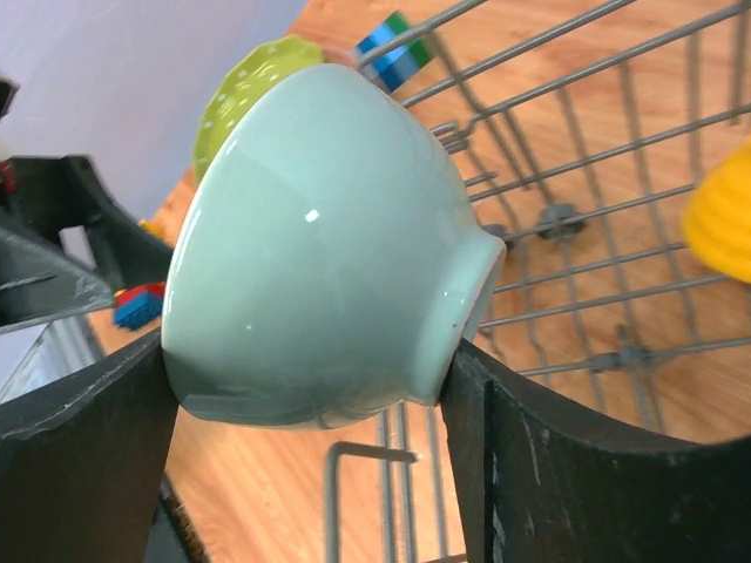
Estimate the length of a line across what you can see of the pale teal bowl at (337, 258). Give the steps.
Physical size: about 8.8 cm
Edges: (264, 425), (402, 109)
Apparent size = sqrt((402 - 264)^2 + (425 - 109)^2) = 345 px
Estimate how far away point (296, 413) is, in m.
0.13
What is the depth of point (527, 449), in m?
0.08
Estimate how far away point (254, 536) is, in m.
0.45
